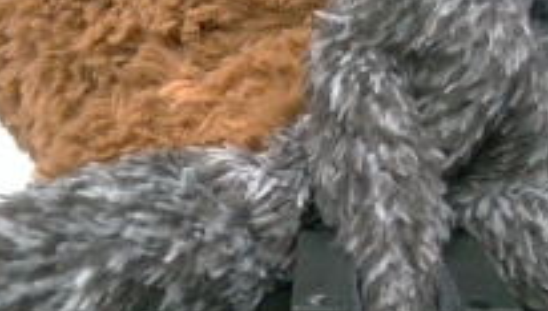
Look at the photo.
The scene depth at the grey fabric located at [397, 232] is 0.084 m.
For point [70, 78] versus point [363, 171], closer to the camera is point [363, 171].
Of point [509, 211] and the bear located at [144, 22], the one sitting further away is the bear located at [144, 22].
The scene depth at point [3, 25] is 0.174 m.
